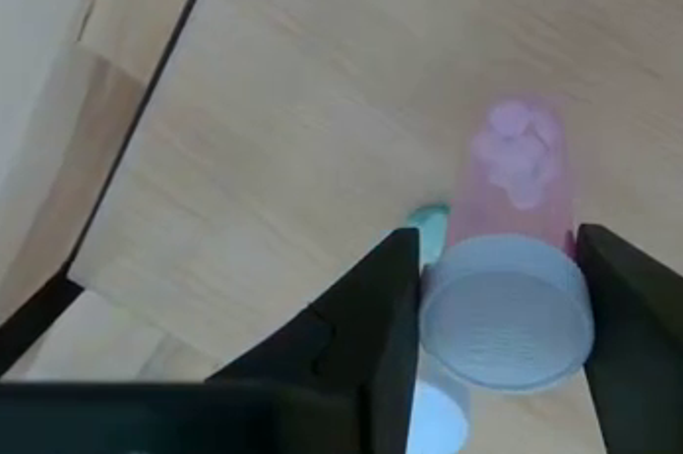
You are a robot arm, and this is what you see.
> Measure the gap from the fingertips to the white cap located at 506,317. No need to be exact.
2 cm away.
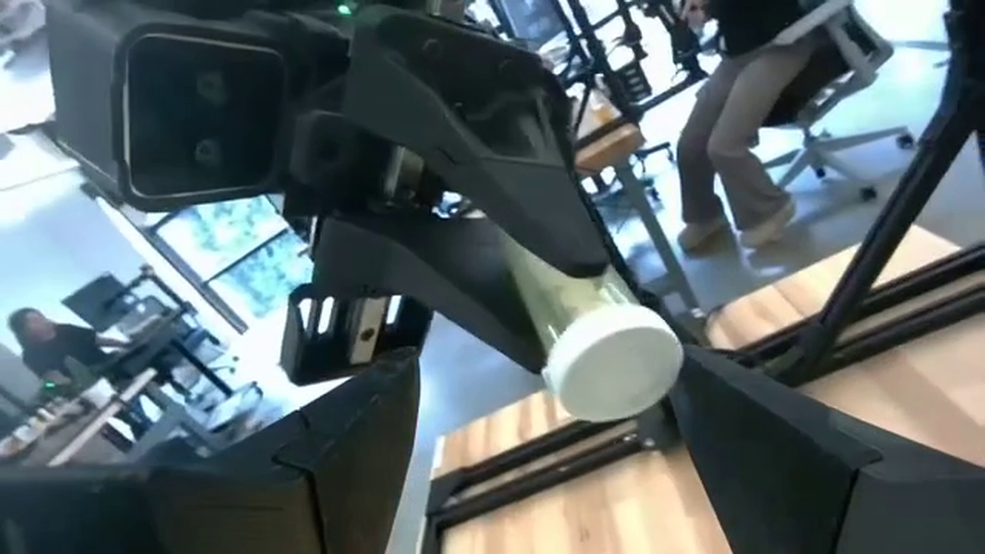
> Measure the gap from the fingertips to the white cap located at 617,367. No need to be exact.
2 cm away.
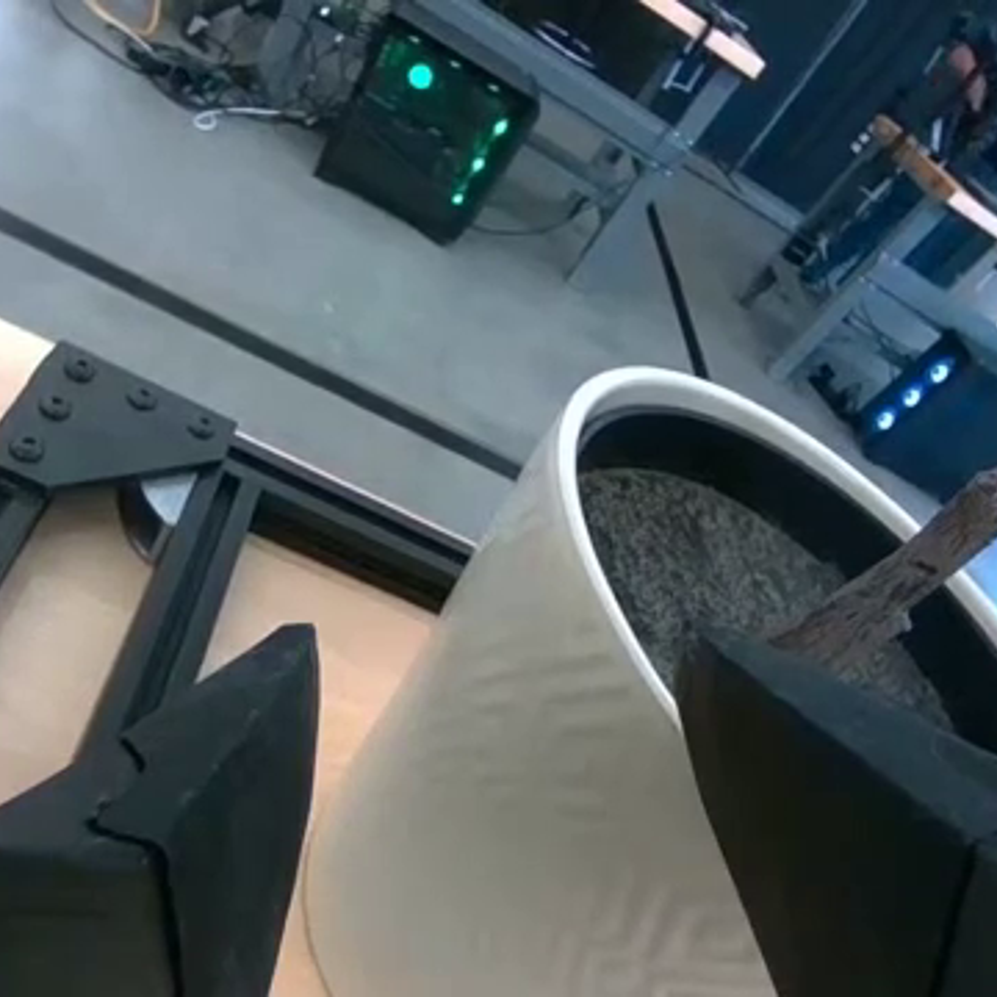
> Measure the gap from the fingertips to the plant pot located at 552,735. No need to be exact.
3 cm away.
